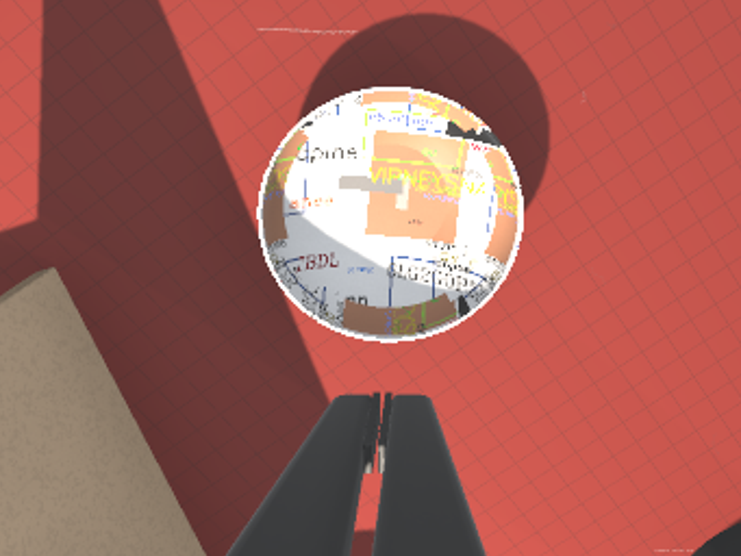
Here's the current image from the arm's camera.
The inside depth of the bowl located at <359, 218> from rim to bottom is 2.5 cm.
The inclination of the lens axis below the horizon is 69 deg.
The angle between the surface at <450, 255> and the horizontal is 33 deg.
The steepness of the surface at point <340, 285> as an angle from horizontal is 41 deg.
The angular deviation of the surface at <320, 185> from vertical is 61 deg.
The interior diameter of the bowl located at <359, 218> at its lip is 8.4 cm.
